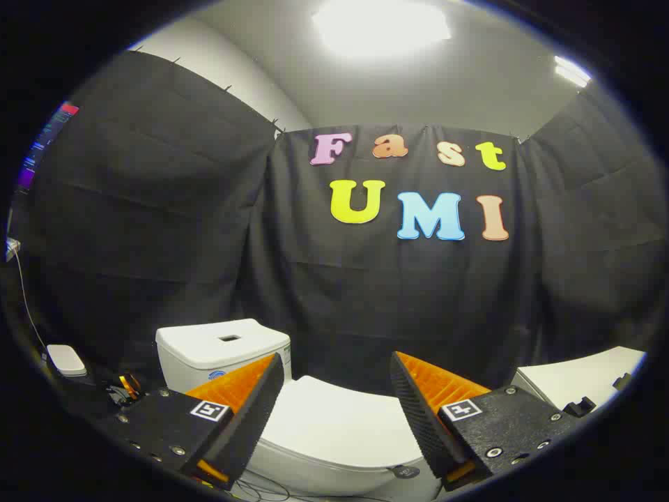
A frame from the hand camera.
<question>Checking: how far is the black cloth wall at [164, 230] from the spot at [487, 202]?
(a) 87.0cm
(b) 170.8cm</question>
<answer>b</answer>
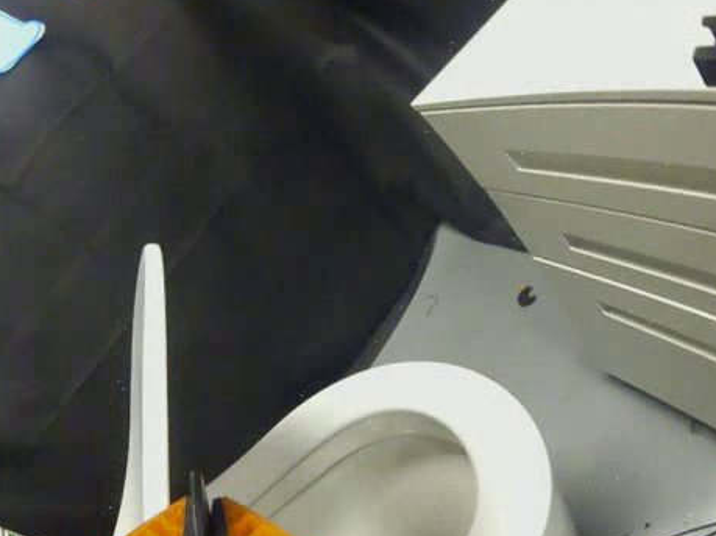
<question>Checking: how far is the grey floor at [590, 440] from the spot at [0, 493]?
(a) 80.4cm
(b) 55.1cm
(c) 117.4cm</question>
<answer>c</answer>
